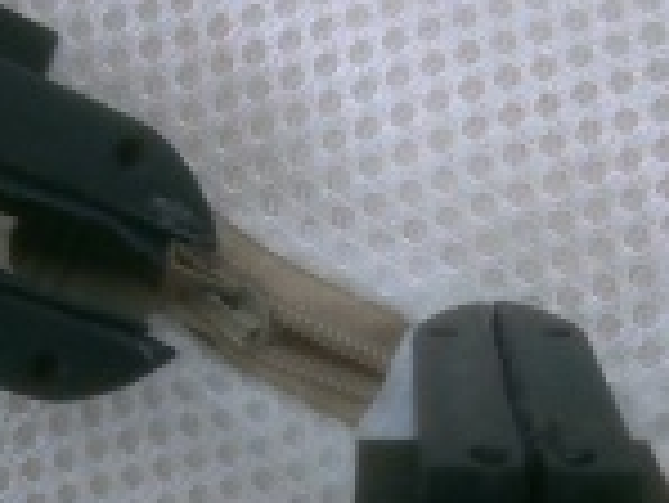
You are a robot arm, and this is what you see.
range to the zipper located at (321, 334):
114 millimeters
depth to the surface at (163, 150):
97 millimeters
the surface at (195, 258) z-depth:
115 millimeters
